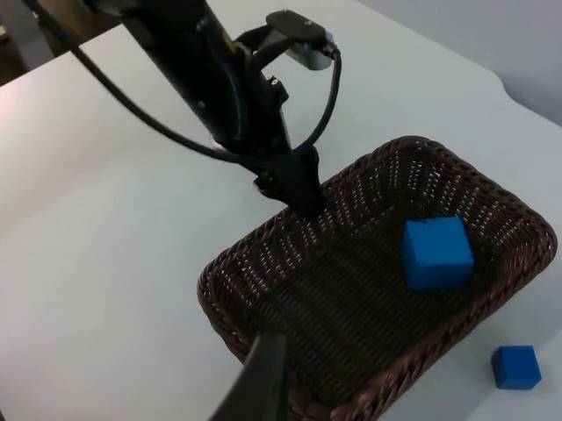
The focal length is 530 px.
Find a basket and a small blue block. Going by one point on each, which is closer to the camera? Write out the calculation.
Basket: pixel (320, 282), depth ≈ 53.2 cm
Small blue block: pixel (514, 363), depth ≈ 45.7 cm
Comparison: 45.7 < 53.2
Closer: small blue block
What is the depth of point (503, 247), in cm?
52.4
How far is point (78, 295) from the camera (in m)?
0.556
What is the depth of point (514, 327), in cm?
50.6
